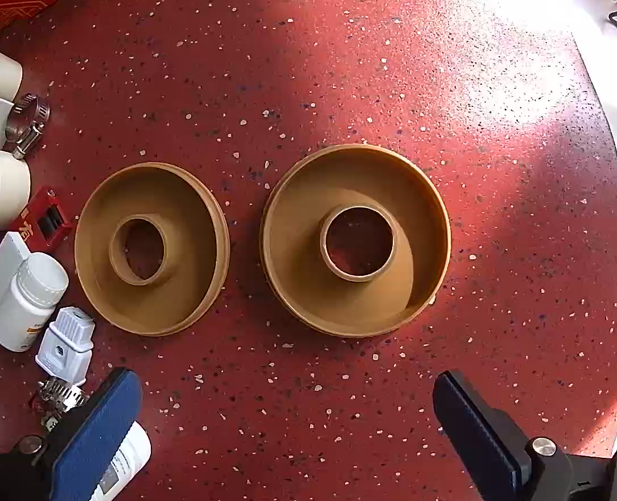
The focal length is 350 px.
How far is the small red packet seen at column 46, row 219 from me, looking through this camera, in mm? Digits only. 161
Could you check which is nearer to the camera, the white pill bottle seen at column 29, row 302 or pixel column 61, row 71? white pill bottle seen at column 29, row 302
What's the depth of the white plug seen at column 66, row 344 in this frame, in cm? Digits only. 15.5
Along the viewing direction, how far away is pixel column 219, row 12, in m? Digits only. 0.168
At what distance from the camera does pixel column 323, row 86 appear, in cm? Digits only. 16.6
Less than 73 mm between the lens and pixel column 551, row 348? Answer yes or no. No
